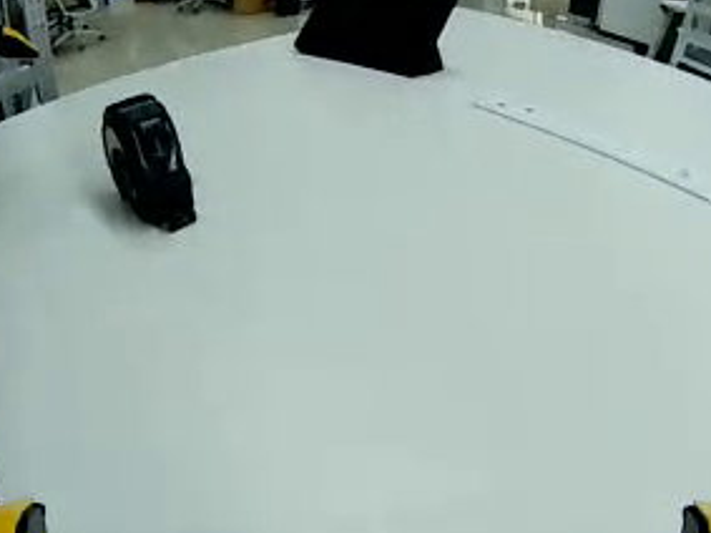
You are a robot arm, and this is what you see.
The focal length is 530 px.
<question>distance camera the spot at pixel [285, 114]
Report lengths in inches.</question>
<answer>22.3 in</answer>
<question>Is the camera more than 9 in away from the tape measure at [146, 162]? True or false?</question>
<answer>true</answer>
<question>Need to know the nearer one: the spot at pixel [677, 491] or the spot at pixel [151, 277].</question>
<answer>the spot at pixel [677, 491]</answer>
<question>I'd like to know the distance between the spot at pixel [61, 16] and the spot at pixel [285, 114]. Report lengths in inches.</question>
<answer>183.5 in</answer>
<question>Is the spot at pixel [119, 262] less than 6 in from the camera? True or false?</question>
<answer>false</answer>
